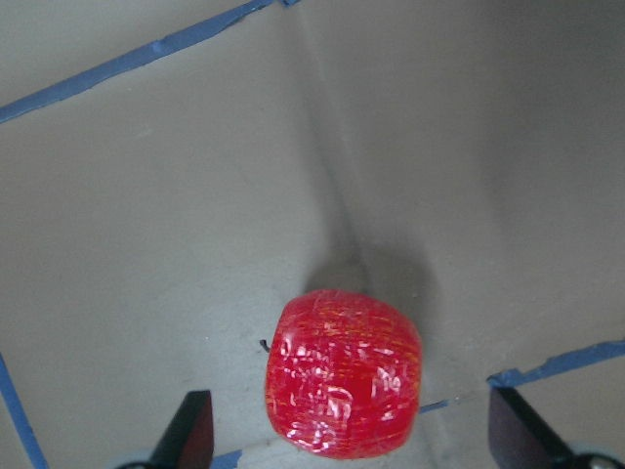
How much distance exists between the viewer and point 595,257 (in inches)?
9.45

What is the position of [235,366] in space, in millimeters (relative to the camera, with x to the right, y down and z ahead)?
(-48, 79, 264)

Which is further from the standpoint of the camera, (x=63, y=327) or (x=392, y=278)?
(x=63, y=327)

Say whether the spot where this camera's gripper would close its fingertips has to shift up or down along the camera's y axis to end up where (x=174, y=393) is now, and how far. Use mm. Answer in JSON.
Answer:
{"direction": "down", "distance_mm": 37}

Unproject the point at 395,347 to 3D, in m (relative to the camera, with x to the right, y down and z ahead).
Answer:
(0.034, 0.051, 0.200)

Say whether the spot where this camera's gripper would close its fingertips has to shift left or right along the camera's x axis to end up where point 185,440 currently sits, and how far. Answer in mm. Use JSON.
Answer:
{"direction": "left", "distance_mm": 45}

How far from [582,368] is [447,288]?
8.5 centimetres

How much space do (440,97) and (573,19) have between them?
7.6 cm

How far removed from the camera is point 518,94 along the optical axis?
236 mm

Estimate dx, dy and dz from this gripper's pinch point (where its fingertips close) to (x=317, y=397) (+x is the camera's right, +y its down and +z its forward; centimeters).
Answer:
(-1.1, 1.2, 3.7)

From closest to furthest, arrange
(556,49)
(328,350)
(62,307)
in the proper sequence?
1. (328,350)
2. (556,49)
3. (62,307)

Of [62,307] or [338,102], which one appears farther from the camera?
[62,307]

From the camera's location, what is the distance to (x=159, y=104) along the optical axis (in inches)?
9.97

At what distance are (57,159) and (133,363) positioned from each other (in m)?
0.13

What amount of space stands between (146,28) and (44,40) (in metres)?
0.06

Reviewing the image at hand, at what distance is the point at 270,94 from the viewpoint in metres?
0.25

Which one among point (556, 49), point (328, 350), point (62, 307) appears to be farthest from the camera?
point (62, 307)

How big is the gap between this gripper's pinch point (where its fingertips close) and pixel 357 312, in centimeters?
5.4

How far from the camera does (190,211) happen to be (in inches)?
10.14

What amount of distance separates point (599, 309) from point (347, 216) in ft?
0.47

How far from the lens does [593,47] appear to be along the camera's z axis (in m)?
0.23

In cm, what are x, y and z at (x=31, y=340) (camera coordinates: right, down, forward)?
(-17.5, 6.7, 27.4)

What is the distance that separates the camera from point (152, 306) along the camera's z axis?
265 mm

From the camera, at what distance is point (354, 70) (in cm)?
24.2

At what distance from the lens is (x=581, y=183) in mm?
237

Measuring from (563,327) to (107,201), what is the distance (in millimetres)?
265

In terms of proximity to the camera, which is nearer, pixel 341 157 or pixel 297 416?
pixel 297 416
